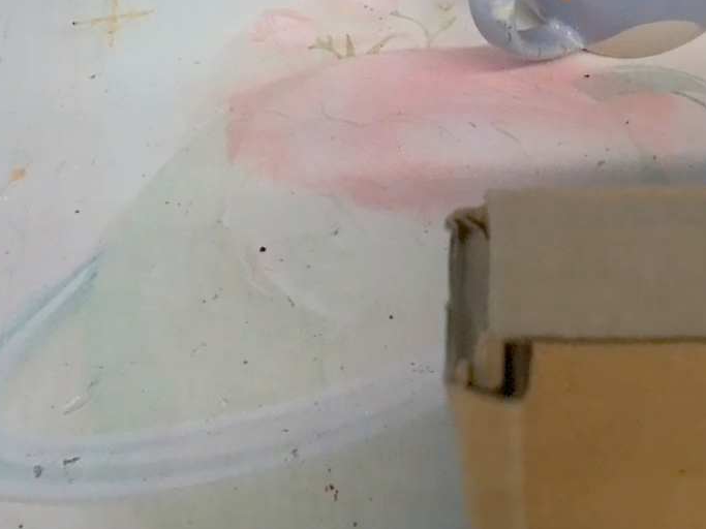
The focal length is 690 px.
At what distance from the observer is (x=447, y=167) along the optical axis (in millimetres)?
251

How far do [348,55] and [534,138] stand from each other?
0.273ft

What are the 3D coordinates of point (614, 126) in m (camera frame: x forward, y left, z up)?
(0.247, -0.097, 0.047)

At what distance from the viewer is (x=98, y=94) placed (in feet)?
0.988

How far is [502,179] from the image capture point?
9.63 inches

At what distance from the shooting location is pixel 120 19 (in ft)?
1.057

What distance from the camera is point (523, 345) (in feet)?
0.204

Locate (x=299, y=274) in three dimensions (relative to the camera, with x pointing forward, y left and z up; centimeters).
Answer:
(24.1, 1.5, -0.4)

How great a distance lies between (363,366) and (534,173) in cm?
8.9

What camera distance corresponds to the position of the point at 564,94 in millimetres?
259

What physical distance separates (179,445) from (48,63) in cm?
16.9

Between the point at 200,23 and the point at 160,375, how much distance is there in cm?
14.6

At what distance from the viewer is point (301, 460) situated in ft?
0.683

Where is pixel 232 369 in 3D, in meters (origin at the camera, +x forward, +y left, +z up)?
(0.228, 0.035, -0.031)

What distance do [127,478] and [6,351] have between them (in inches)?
2.42

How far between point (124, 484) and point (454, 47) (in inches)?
7.33

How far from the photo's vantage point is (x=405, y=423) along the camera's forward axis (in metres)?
0.207

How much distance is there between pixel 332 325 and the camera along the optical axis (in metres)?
0.229
